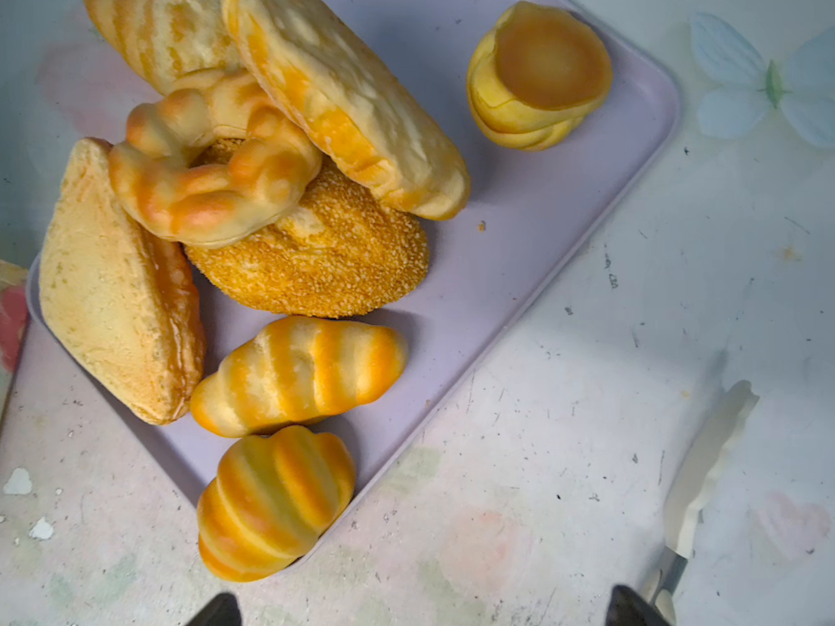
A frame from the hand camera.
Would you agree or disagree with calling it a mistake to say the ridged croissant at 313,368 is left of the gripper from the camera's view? Disagree.
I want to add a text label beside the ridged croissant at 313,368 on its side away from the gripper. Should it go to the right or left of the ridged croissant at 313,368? Left.
